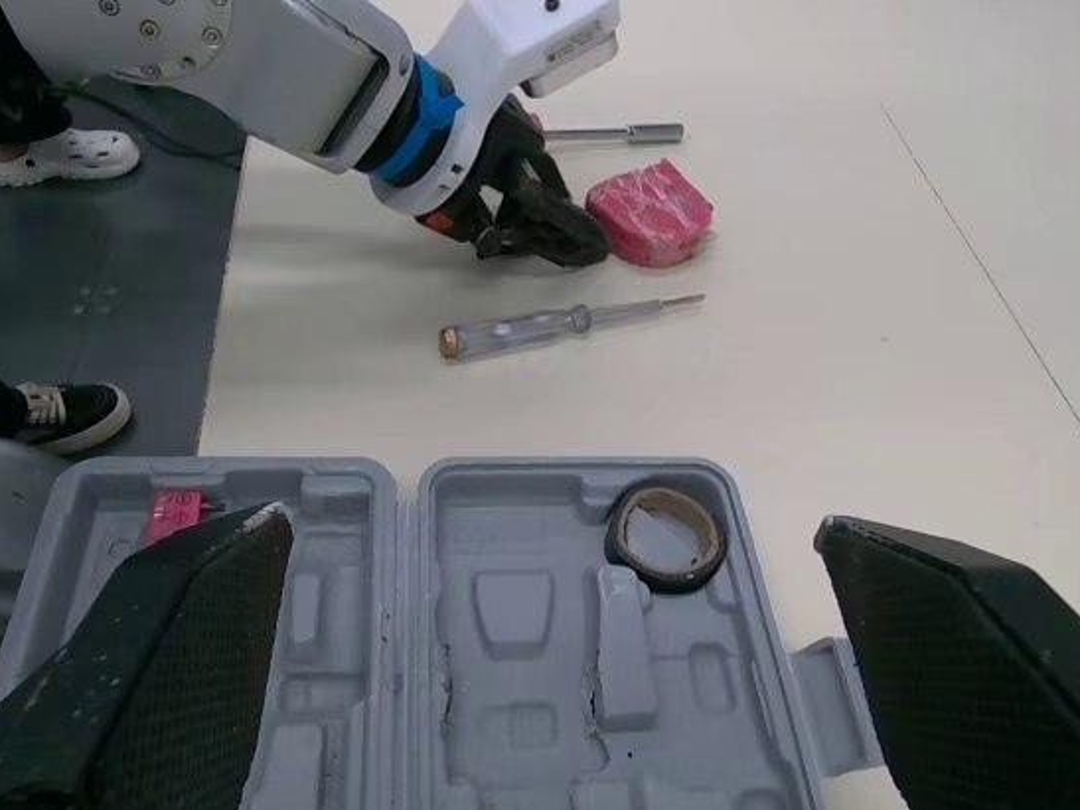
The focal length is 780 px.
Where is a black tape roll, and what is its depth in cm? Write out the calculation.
Position in the image: (648, 494)
Opposite edges: (615, 506), (713, 570)
Size in pixels = sqrt((713 - 615)^2 + (570 - 506)^2) = 117 px
Real size: about 4.2 cm
Depth = focal length * real size / size in pixels = 780 * 4.2 / 117 = 28.0 cm
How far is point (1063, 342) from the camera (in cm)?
39.5
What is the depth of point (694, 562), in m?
0.282
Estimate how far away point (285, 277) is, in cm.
36.8
